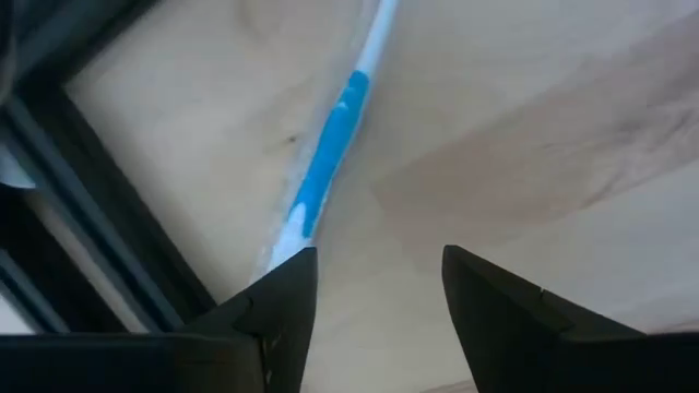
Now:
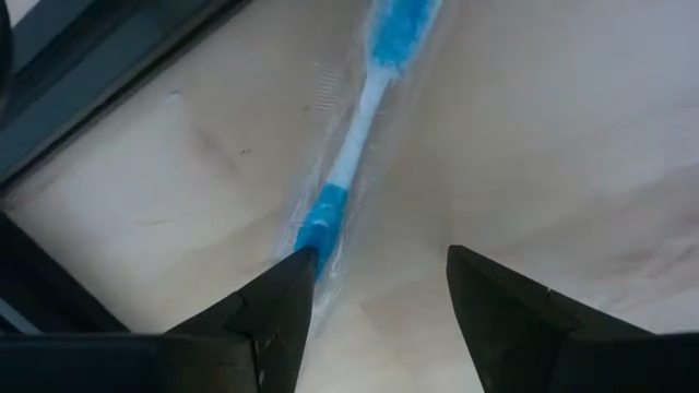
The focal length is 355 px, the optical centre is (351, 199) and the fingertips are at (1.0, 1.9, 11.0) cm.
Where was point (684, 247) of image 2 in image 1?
[680, 114]
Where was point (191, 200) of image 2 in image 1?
[233, 79]
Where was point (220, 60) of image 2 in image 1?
out of view
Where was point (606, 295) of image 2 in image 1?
[605, 172]
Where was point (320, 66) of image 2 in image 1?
out of view
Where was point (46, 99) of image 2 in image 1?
out of view
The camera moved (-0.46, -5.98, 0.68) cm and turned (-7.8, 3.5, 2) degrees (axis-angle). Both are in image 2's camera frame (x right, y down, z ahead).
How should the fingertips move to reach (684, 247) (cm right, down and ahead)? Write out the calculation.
Same point in image 1: (680, 114)
Lens distortion: small
Corrected for the turn = (680, 114) rotated by (7.8, -3.5, -2) degrees = (651, 56)
Disparity in y = 56 − 247 = -191 px
Pixels from centre = 56 − 199 = -143 px
Depth = (focal length × move down − pixels from centre × move ahead) ÷ disparity = (355 × (-5.98) − (-143) × 0.68) ÷ (-191) = (-2122.9 − (-97.24)) ÷ (-191) = -2025.66 ÷ (-191) = 10.6 cm
Right of the camera ≈ 10.1 cm
Down from the camera ≈ 1.4 cm
Offset = (right, down, depth) − fingertips = (10.1, 1.4, 10.6) − (1.0, 1.9, 11.0) = (9.1, -0.5, -0.4) cm
Between the fingers? no
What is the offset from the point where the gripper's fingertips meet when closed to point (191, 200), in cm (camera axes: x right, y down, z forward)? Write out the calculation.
Same point in image 1: (233, 79)
Lens distortion: small
Corrected for the turn = (233, 79) rotated by (7.8, -3.5, -2) degrees = (195, 24)
Disparity in y = 24 − 200 = -176 px
Pixels from centre = 24 − 199 = -175 px
Depth = (focal length × move down − pixels from centre × move ahead) ÷ disparity = (355 × (-5.98) − (-175) × 0.68) ÷ (-176) = (-2122.9 − (-119)) ÷ (-176) = -2003.9 ÷ (-176) = 11.4 cm
Right of the camera = (x − centre x) × depth ÷ focal length = (191 − 351) × 11.4 ÷ 355 = -5.1 cm
Down from the camera = (y − centre y) × depth ÷ focal length = (200 − 199) × 11.4 ÷ 355 = 0.0 cm
Offset = (right, down, depth) − fingertips = (-5.1, 0.0, 11.4) − (1.0, 1.9, 11.0) = (-6.1, -1.9, 0.4) cm
Between the fingers? no
